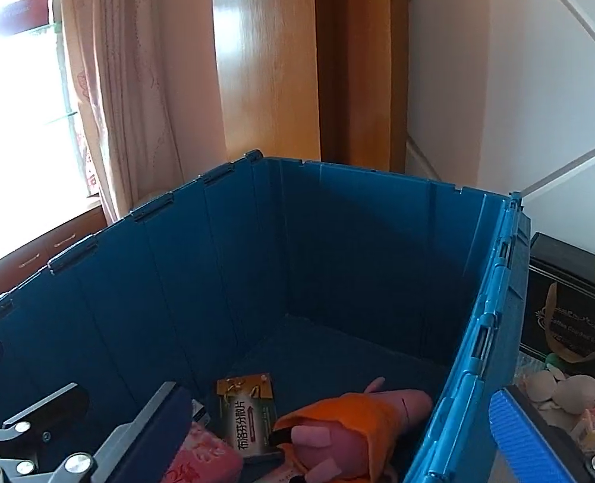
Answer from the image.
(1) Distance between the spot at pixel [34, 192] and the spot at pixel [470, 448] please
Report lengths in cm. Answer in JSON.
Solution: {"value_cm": 160}
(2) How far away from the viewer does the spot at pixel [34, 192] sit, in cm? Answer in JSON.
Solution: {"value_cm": 120}
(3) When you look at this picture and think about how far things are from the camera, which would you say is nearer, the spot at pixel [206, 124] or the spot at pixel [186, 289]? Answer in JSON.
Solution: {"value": "spot at pixel [186, 289]"}
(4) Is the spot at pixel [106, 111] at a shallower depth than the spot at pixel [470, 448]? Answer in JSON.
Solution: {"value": false}
